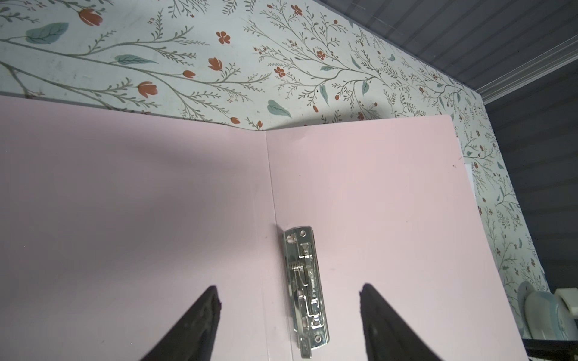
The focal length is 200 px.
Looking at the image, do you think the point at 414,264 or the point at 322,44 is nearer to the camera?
the point at 414,264

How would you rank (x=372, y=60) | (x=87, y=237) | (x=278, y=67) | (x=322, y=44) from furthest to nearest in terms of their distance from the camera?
(x=372, y=60)
(x=322, y=44)
(x=278, y=67)
(x=87, y=237)

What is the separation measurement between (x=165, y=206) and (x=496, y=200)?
0.628 meters

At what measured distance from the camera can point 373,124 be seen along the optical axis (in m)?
0.239

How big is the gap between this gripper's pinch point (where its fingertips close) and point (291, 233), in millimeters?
108

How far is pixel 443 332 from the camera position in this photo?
197mm

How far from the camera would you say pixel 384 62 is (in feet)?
1.278

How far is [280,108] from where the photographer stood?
247 mm

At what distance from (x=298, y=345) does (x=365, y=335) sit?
0.400ft

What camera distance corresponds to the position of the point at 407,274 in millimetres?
207

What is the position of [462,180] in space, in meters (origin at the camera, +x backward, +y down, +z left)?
(-0.238, 0.000, -0.204)

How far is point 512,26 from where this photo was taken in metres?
0.444

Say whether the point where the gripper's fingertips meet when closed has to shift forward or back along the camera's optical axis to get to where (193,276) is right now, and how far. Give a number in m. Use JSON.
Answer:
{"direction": "forward", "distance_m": 0.066}

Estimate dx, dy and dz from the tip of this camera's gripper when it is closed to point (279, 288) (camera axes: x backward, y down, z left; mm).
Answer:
(-94, 43, 8)

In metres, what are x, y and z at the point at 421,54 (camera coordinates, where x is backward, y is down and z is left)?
(-0.503, -0.295, -0.330)

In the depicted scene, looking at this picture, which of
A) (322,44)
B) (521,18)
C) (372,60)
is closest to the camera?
(322,44)

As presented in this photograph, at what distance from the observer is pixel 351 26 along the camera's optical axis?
1.213 ft

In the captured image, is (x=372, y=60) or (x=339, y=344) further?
(x=372, y=60)

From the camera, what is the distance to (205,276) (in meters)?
0.164

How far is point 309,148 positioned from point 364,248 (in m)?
0.117

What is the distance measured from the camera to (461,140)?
0.450 m

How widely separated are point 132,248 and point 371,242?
21.3 centimetres

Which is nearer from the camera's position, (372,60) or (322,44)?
(322,44)

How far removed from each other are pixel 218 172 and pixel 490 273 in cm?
30.3

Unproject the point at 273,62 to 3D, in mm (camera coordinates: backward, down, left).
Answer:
(-262, -144, 20)

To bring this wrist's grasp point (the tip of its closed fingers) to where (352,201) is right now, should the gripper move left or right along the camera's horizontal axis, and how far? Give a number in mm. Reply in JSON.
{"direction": "right", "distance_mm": 70}

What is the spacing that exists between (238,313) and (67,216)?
0.139m
